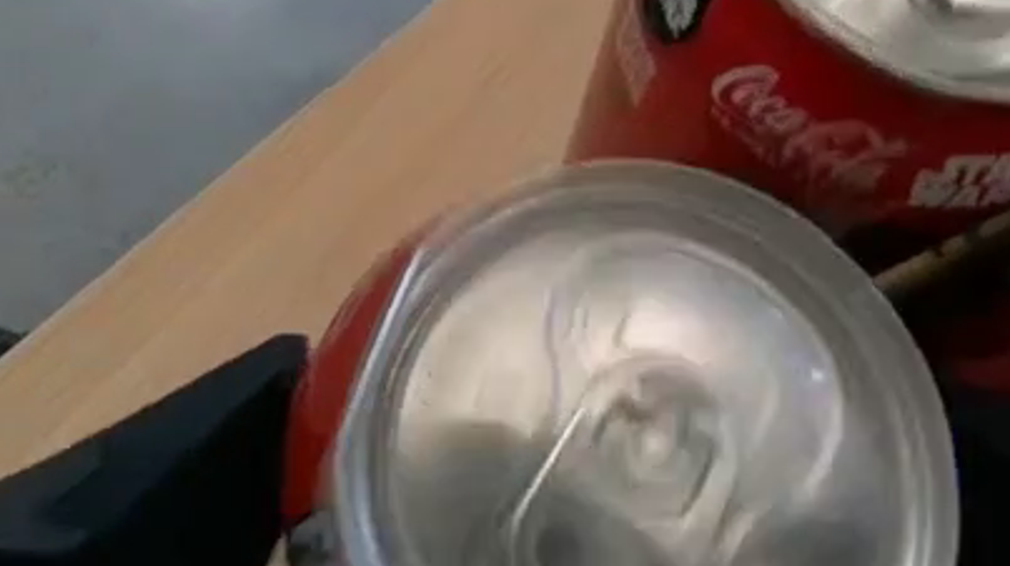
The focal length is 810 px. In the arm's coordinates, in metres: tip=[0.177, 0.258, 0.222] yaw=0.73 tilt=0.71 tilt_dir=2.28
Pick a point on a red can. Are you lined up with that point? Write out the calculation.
Red can: pixel (635, 429)
Where the gripper would land, going straight down: (553, 367)
Gap right in the picture: about 0.002 m
Gap up in the picture: about -0.013 m
Picture right, in the arm's axes = (cos(yaw), sin(yaw)) = (cos(0.73), sin(0.73)) = (0.745, 0.667)
Picture up, in the arm's axes = (-sin(yaw), cos(yaw)) = (-0.667, 0.745)
Move = gap right * picture right + gap up * picture up = 0.002 * (0.745, 0.667) + (-0.013) * (-0.667, 0.745) = (0.010, -0.008) m
Goal = tip + move = (0.177, 0.258) + (0.010, -0.008) = (0.187, 0.250) m
Distance to move = sqrt(0.010^2 + (-0.008)^2) = 0.013 m
Lined up (within 0.02 m)? 0.013 < 0.02, so yes
